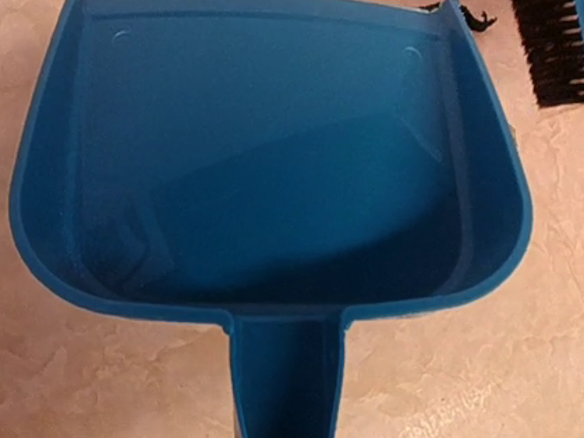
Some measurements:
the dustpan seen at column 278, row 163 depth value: 12.3 centimeters
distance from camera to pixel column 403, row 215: 12.1 centimeters
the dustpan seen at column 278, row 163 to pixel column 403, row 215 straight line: 3.4 centimeters
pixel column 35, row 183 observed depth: 9.6 centimeters
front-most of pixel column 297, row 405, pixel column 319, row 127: pixel column 297, row 405
